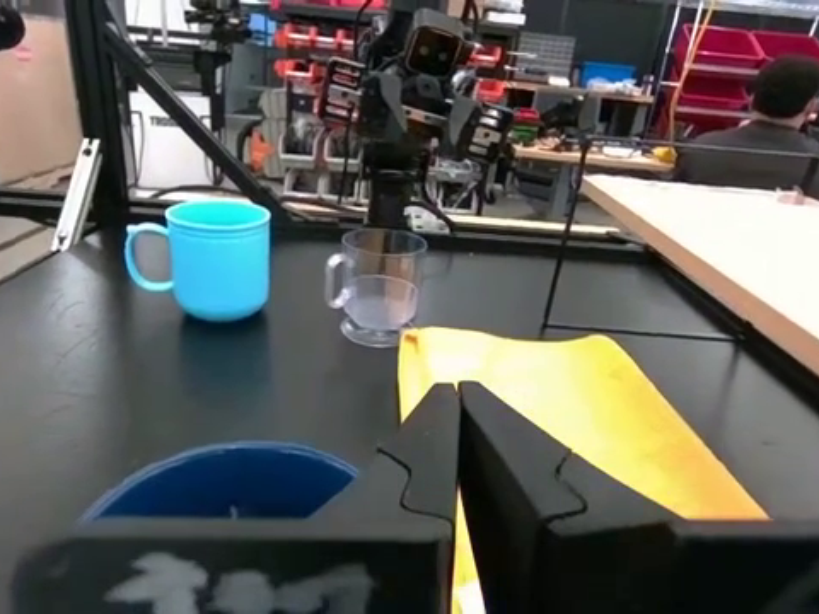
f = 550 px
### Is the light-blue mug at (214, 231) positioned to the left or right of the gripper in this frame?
Left

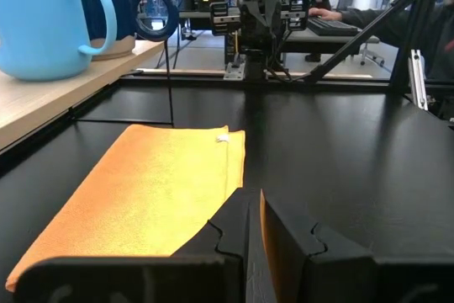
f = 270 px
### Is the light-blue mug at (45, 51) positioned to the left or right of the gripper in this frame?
Left

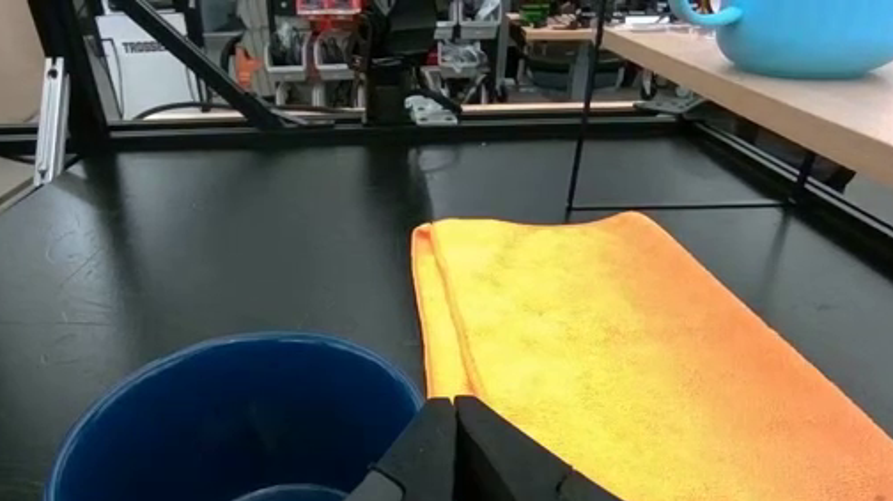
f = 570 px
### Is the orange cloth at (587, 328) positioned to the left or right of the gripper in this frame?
Right

